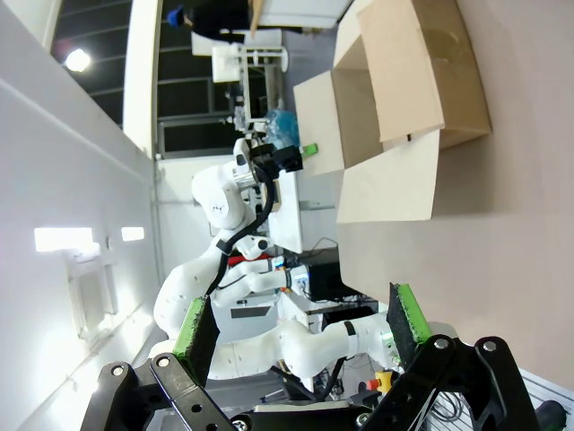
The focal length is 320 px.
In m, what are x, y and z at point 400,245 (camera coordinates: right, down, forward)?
(0.259, 0.053, 0.720)

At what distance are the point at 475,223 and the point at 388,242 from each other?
1.018 feet

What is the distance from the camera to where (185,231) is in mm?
5465

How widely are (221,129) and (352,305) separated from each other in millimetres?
4358

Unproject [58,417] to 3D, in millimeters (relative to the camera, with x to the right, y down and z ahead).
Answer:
(-1467, 1248, 1458)

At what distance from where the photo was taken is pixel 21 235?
160.5 cm

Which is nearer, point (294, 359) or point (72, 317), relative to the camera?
point (294, 359)

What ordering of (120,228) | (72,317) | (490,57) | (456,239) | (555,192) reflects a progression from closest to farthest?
1. (555,192)
2. (490,57)
3. (456,239)
4. (72,317)
5. (120,228)

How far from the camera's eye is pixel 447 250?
549 mm

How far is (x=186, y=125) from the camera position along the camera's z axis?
214.01 inches

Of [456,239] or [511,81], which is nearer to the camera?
[511,81]

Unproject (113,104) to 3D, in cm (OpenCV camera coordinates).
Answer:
(-303.6, -205.1, 491.6)

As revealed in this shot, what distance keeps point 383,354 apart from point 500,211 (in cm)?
66.2

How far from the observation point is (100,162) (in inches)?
121.64

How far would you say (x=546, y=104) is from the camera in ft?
0.981

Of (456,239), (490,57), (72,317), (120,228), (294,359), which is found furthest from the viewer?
(120,228)

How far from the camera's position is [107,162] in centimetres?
332.3

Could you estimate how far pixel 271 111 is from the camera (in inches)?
185.47

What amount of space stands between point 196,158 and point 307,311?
416.2 cm

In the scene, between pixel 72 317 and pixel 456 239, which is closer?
pixel 456 239

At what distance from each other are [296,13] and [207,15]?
40.95 inches

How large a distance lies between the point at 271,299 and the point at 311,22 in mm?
2523

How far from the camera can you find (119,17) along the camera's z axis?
483.7 centimetres
